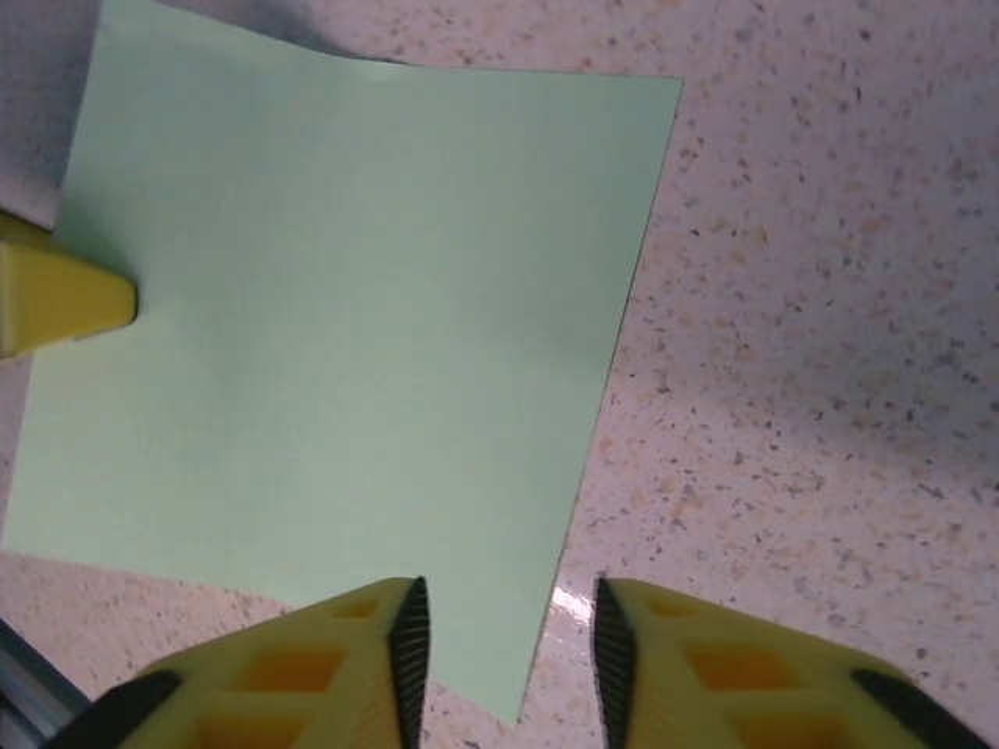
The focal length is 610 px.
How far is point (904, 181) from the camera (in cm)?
14.0
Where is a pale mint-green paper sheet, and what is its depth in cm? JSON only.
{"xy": [380, 256], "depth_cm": 21.1}
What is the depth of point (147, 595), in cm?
27.7
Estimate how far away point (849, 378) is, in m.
0.146
